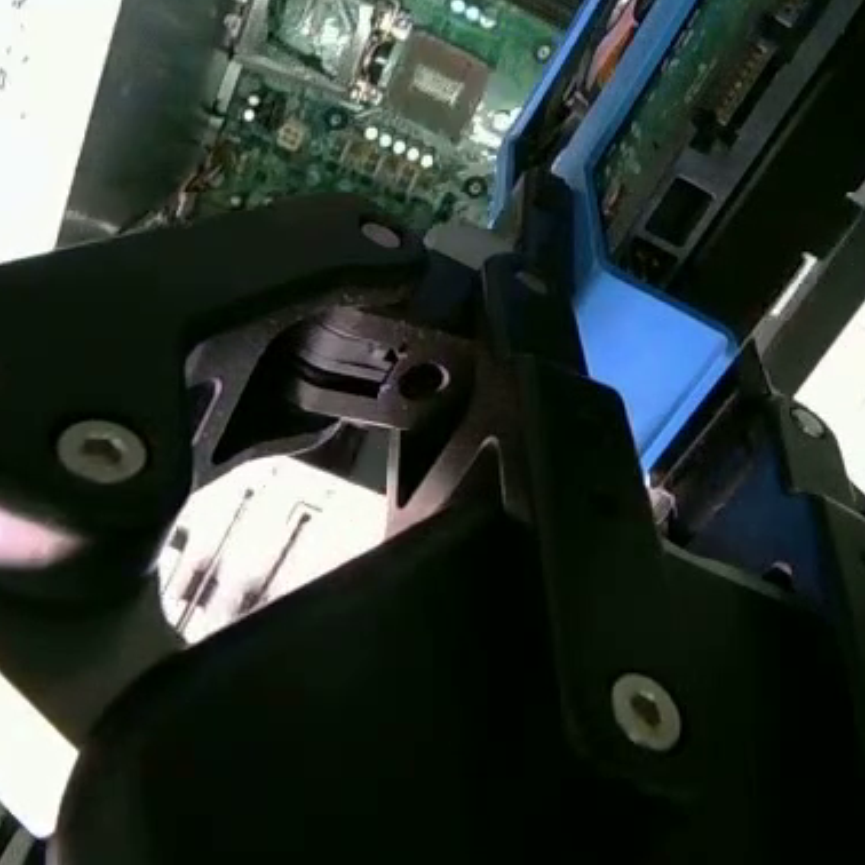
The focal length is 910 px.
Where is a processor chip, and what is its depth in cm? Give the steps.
Position in the image: (435, 88)
Endpoints: (397, 66), (477, 106)
Size in pixels = sqrt((477 - 397)^2 + (106 - 66)^2) = 89 px
Real size ≈ 4.2 cm
Depth = focal length * real size / size in pixels = 910 * 4.2 / 89 = 42.9 cm
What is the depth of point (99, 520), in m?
0.063
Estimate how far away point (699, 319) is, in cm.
13.3
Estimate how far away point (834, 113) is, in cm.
12.8
